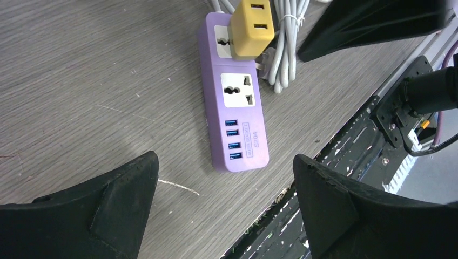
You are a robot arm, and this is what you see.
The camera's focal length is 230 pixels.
With y measured upward from the image's bottom edge, is the y of the yellow plug greater than the y of the purple power strip?
Yes.
If the photo were a map with north at the top, would the yellow plug be south of the purple power strip?
No.
